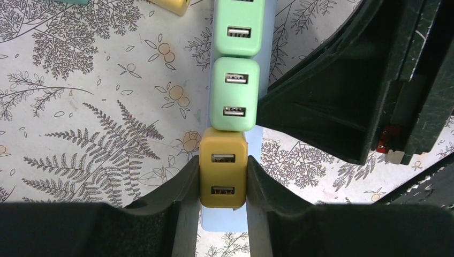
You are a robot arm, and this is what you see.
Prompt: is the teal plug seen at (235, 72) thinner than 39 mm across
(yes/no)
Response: Yes.

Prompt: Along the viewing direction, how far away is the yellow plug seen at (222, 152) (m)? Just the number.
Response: 0.119

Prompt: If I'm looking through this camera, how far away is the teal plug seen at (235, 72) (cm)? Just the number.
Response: 12.4

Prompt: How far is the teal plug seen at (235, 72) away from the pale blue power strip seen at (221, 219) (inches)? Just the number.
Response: 4.9

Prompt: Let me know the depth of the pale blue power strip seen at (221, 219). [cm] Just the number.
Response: 18.9

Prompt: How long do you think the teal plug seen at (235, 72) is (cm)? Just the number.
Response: 3.9

